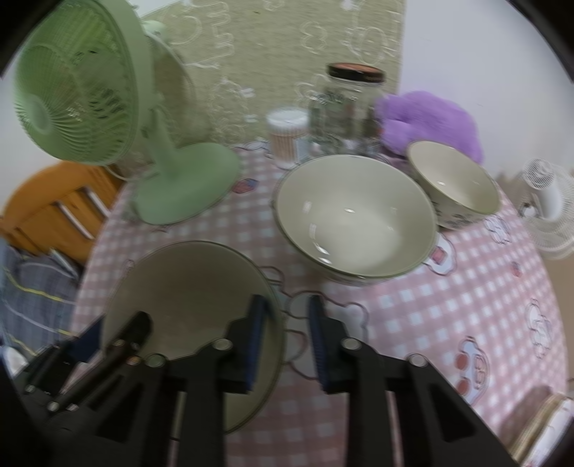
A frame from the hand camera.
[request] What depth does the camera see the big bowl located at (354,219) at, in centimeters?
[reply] 20.1
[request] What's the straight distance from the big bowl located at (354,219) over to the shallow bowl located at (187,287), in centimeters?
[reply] 15.7
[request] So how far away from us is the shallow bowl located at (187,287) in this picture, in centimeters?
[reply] 15.1
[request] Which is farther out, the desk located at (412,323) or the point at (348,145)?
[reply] point at (348,145)
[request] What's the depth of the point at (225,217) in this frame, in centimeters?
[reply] 24.8
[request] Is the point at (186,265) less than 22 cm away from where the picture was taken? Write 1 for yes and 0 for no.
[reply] 1
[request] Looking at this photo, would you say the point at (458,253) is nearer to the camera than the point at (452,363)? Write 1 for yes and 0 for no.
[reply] 0
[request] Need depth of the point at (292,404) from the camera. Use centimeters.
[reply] 13.7
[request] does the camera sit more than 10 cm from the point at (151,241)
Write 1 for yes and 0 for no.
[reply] 1
